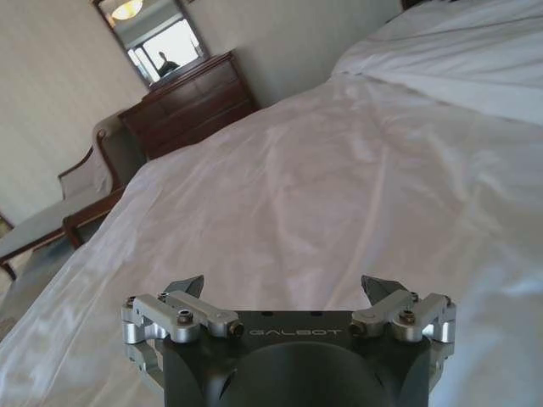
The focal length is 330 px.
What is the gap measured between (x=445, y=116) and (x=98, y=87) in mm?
3389

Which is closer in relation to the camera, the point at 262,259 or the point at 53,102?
the point at 262,259

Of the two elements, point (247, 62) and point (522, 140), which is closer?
point (522, 140)

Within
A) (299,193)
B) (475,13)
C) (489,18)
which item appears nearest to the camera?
(299,193)

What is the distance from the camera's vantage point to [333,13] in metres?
2.988

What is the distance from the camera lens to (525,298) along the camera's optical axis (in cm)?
28.6

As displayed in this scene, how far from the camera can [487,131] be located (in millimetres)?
524

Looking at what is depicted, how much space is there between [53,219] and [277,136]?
9.713 feet

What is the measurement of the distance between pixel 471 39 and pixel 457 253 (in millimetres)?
539

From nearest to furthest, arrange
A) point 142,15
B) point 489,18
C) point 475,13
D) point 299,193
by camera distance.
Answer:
point 299,193 < point 489,18 < point 475,13 < point 142,15

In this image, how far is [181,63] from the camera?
311.2 centimetres

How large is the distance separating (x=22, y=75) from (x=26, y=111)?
34.6 cm

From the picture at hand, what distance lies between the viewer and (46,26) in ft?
9.701

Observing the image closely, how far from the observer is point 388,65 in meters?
0.908

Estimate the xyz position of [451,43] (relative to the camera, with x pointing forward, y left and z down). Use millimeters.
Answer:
(725, -404, -358)

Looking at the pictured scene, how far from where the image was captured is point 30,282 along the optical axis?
10.051 ft

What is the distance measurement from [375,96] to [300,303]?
0.688m

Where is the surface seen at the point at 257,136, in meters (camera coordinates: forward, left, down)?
(1.110, 0.034, -0.231)

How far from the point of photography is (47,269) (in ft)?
10.365

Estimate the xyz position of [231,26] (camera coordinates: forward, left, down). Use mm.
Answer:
(3013, 333, -1639)

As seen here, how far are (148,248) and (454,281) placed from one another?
627mm

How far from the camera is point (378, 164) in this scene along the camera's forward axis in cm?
60.3
